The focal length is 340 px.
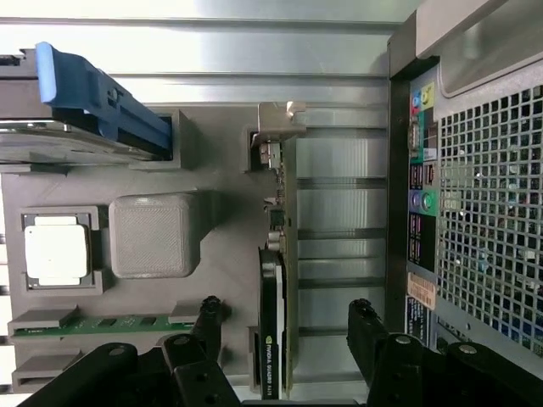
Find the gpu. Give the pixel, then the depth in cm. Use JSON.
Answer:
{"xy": [271, 322], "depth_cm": 18.4}

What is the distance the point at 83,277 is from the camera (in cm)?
23.9

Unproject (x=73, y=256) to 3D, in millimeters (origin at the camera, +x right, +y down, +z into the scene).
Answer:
(-140, 35, 234)

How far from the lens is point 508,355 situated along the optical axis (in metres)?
0.152

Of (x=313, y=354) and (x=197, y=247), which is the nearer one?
(x=197, y=247)

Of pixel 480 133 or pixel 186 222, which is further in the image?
pixel 480 133

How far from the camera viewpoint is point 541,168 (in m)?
0.133

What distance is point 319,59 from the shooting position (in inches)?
10.02

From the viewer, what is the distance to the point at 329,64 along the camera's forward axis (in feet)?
0.837

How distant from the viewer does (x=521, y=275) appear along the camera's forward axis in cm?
14.4

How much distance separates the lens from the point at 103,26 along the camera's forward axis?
247 mm

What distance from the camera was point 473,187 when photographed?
175 mm

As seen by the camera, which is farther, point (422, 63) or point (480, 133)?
point (422, 63)

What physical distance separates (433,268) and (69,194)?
261 mm

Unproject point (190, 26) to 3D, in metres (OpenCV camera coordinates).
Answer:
(-0.060, -0.136, 0.249)

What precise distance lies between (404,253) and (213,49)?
21.1 cm

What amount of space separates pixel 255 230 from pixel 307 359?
0.116 m

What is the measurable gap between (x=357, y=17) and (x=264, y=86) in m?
0.089
